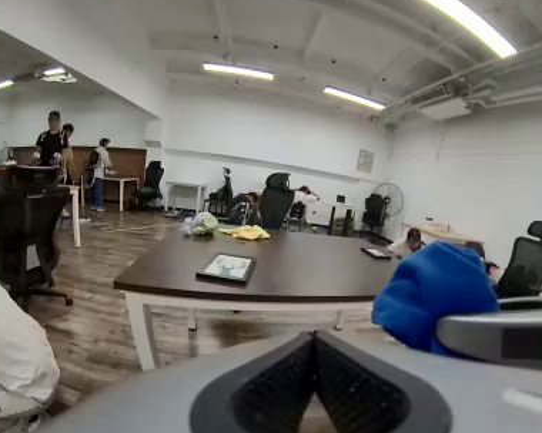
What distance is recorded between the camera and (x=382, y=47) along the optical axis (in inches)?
106.23

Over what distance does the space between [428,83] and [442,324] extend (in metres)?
4.84

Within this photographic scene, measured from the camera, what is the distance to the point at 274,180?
1.97 meters

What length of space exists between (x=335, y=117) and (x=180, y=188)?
13.308 feet

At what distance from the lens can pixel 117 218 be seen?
12.210 ft

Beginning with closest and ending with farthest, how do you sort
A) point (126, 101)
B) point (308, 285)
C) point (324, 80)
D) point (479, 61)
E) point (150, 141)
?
1. point (308, 285)
2. point (479, 61)
3. point (126, 101)
4. point (324, 80)
5. point (150, 141)

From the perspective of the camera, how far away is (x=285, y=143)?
4941 millimetres

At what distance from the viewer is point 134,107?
3897 millimetres

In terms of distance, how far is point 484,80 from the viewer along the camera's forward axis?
6.128ft

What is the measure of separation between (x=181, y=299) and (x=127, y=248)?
2.59 m

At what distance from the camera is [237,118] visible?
4787mm

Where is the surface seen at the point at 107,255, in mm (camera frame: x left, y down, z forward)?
(1938, 430, 2269)

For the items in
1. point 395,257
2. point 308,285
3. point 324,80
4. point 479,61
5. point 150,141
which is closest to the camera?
point 308,285

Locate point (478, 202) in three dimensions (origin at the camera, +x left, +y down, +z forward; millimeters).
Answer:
(-3245, -269, 2462)

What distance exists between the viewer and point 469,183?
8.730 ft

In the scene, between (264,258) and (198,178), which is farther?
(198,178)

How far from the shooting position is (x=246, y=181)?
5029mm

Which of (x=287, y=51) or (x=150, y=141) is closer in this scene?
(x=287, y=51)

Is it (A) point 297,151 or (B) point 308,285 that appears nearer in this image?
(B) point 308,285

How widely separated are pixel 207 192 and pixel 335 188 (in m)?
3.09

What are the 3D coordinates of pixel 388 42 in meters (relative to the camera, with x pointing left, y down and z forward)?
(-1.699, -2.777, 2.515)

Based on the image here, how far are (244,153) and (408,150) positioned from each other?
12.689 feet

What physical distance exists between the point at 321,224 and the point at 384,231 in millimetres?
1599
